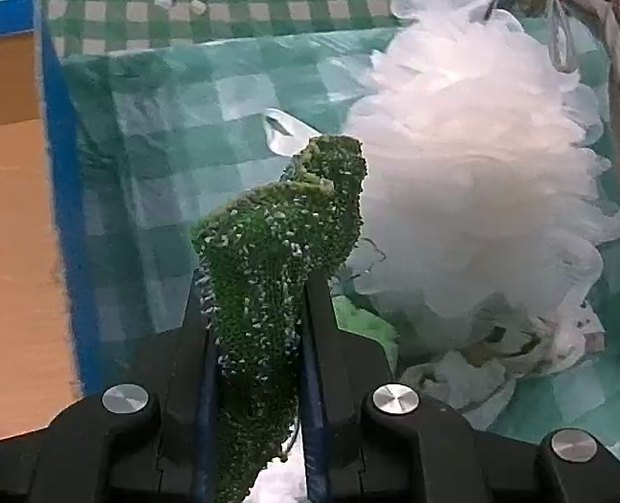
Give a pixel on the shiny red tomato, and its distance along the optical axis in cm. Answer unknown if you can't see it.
unknown
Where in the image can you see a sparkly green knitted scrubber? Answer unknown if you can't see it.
(270, 256)
